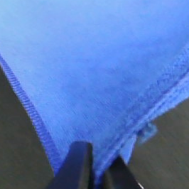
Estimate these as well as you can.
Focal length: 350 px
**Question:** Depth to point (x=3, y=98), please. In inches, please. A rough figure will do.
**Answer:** Approximately 17 in.

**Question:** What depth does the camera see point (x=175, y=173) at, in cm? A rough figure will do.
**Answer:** I'd say 43 cm.

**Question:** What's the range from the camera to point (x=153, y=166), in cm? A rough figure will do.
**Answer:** 43 cm or so.

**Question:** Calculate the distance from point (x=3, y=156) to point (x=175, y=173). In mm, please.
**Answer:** That's roughly 209 mm.

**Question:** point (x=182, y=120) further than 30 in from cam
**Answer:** no

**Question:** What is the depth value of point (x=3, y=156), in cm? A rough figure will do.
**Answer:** It's roughly 43 cm from the lens.

